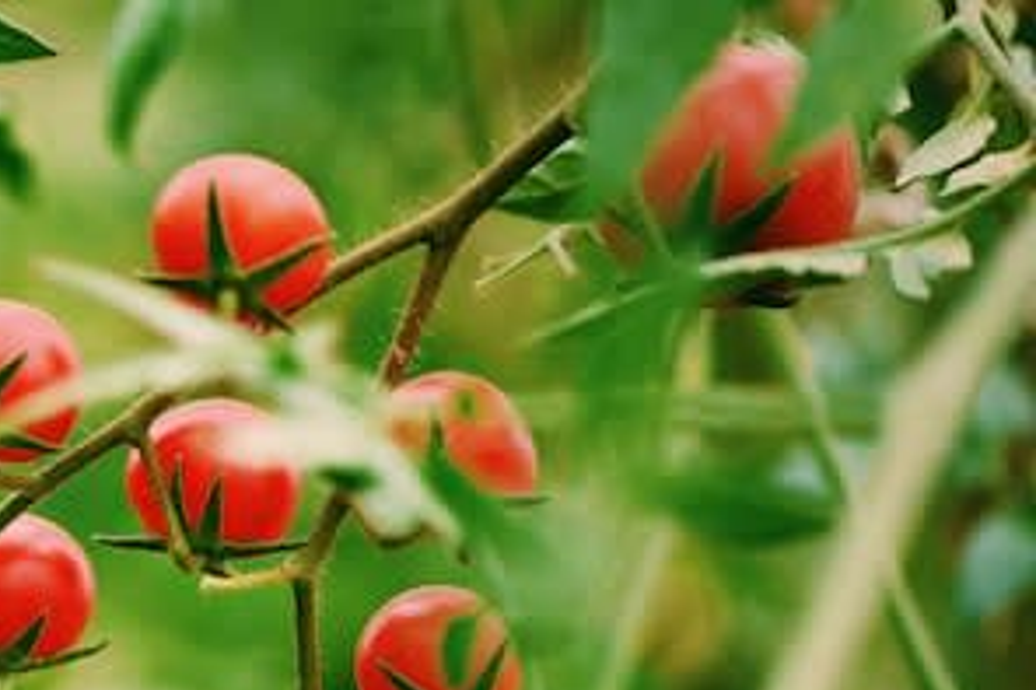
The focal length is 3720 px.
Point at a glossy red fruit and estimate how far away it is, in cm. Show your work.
Location: (747, 145)
Endpoints: (684, 99), (852, 229)
Size in the image = sqrt((852 - 684)^2 + (229 - 99)^2) = 212 px
Real size: about 1.9 cm
Depth = focal length * real size / size in the image = 3720 * 1.9 / 212 = 33.3 cm
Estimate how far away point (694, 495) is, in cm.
28.8
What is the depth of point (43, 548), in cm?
36.6
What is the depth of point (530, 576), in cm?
29.2
